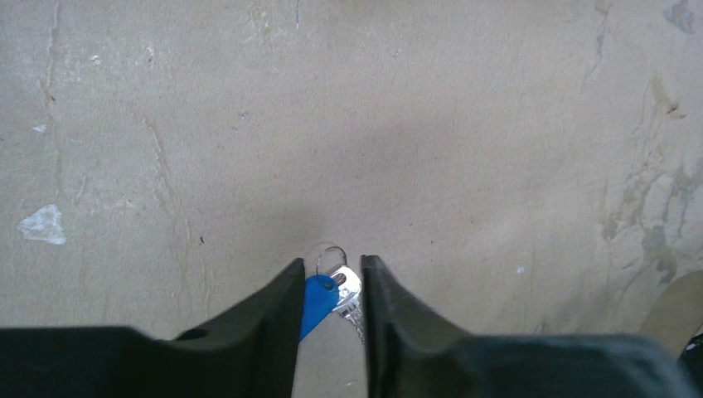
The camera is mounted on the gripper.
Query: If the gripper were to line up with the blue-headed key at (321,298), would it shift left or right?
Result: Left
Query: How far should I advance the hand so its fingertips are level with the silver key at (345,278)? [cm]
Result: 1.7 centimetres
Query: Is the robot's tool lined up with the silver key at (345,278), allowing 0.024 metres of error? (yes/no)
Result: No
